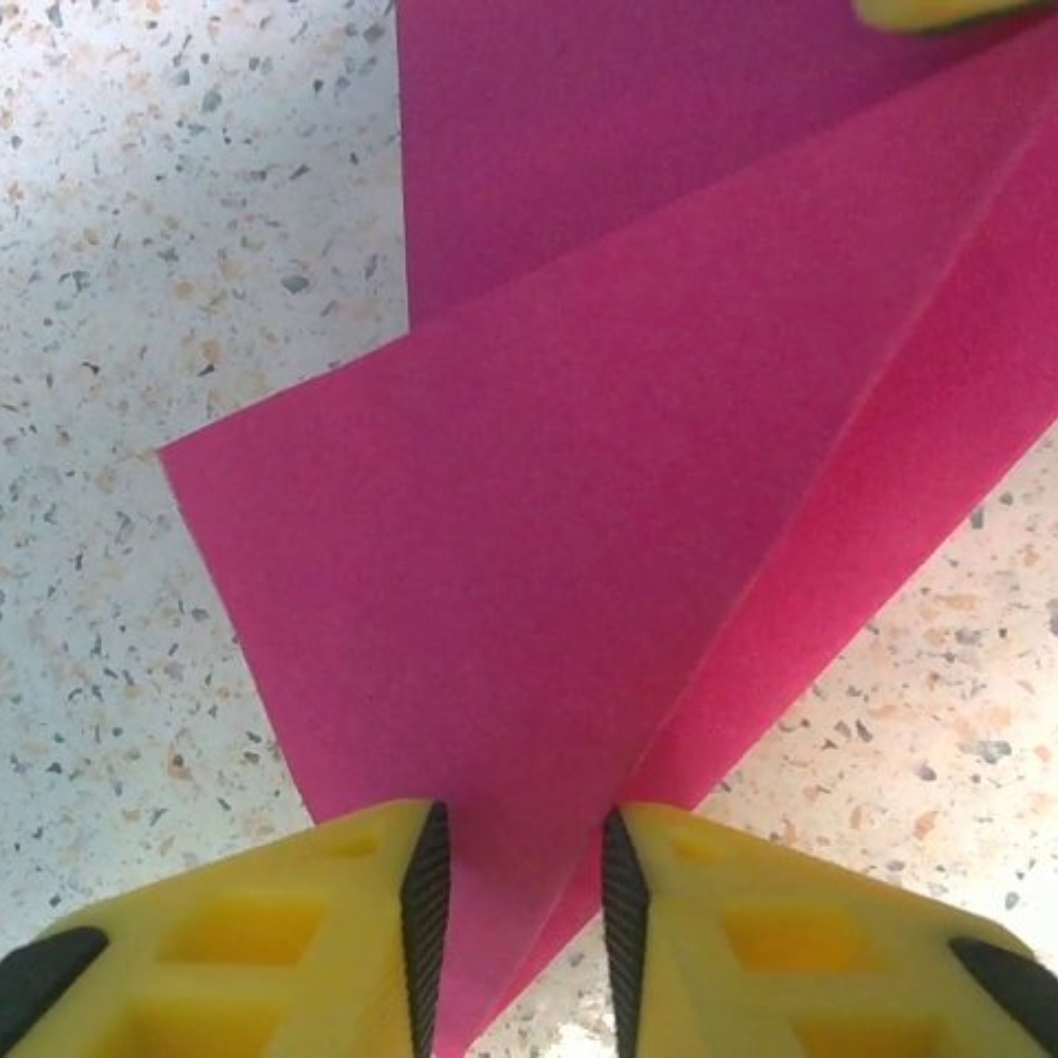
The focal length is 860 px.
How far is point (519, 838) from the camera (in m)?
0.116
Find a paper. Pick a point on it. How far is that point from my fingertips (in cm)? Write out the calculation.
Where the fingertips would meet: at (525, 843), depth ≈ 9.3 cm
Paper: at (486, 545), depth ≈ 12.0 cm
Ahead = object depth − fingertip depth = 12.0 − 9.3 = 2.7 cm
Right of the fingertips ≈ -0.5 cm
Down from the fingertips ≈ -3.2 cm
Total distance = √(ahead² + right² + down²) = √(2.7² + (-0.5)² + (-3.2)²) = 4.2 cm
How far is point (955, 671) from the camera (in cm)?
11.1
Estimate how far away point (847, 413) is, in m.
0.108
